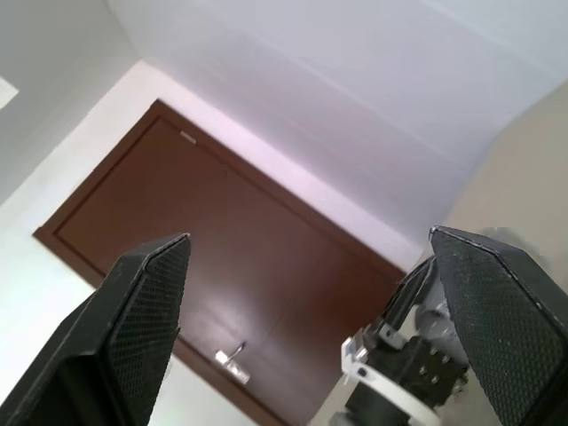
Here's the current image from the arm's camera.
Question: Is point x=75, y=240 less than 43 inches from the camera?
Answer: no

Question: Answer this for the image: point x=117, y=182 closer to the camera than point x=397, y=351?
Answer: no

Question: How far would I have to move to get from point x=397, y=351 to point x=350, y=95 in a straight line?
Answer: 31.6 inches

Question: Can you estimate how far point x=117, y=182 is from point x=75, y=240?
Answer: 11.3 inches

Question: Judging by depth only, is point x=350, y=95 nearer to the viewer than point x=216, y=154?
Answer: yes

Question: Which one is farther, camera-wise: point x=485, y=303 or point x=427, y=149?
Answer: point x=427, y=149

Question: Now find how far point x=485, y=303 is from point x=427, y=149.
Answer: 36.7 inches

